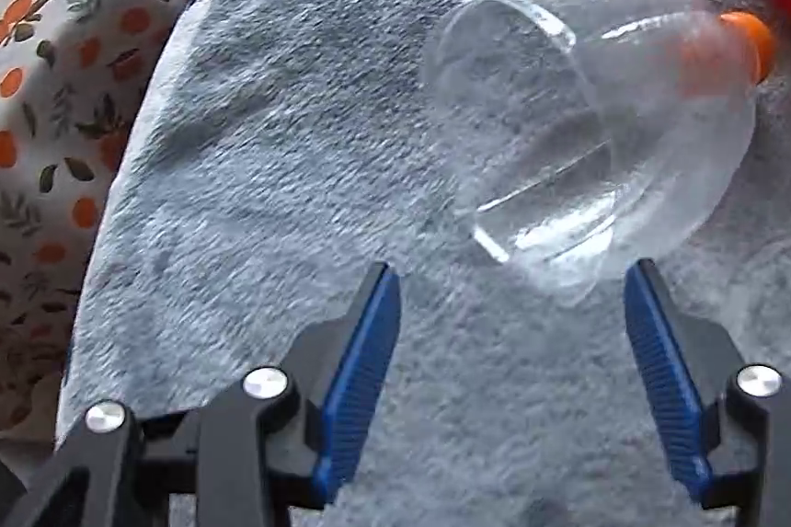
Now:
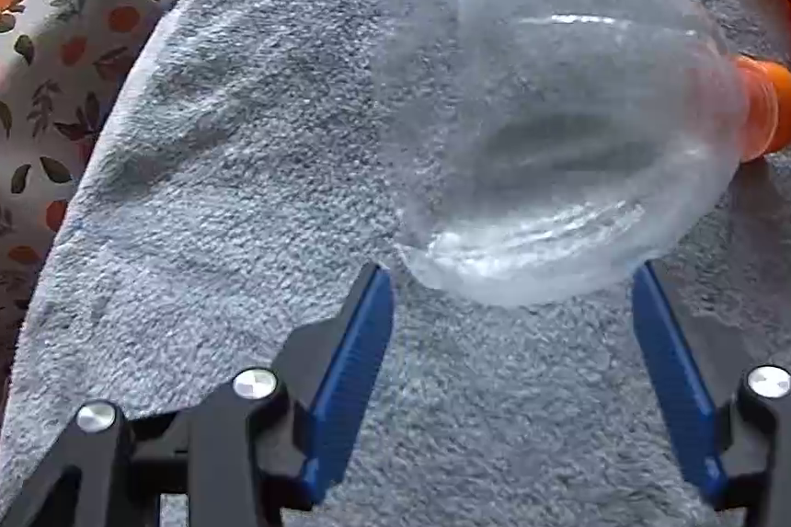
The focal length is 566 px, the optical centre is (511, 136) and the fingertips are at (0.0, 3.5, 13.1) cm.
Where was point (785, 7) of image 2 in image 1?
out of view
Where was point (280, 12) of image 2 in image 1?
out of view
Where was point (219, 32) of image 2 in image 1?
[250, 14]
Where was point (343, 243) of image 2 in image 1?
[383, 179]
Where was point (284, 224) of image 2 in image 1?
[329, 170]
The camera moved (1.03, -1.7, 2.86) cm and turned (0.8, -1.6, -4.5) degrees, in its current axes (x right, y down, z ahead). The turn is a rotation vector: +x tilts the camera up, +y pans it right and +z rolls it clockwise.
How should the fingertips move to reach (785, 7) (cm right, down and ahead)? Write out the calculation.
In image 1: out of view, so can't triangulate
Depth by eye ≈ 19.6 cm
Right of the camera ≈ 10.5 cm
Down from the camera ≈ -5.0 cm
From the fingertips = (right, down, depth) − fingertips = (10.5, -5.0, 19.6) − (0.0, 3.5, 13.1) = (10.5, -8.5, 6.5) cm
Between the fingers? no
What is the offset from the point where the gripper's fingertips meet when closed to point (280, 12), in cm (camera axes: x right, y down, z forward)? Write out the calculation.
In image 1: out of view, so can't triangulate
Depth by eye ≈ 18.9 cm
Right of the camera ≈ -8.4 cm
Down from the camera ≈ -4.5 cm
From the fingertips = (right, down, depth) − fingertips = (-8.4, -4.5, 18.9) − (0.0, 3.5, 13.1) = (-8.4, -8.0, 5.8) cm
Between the fingers? no
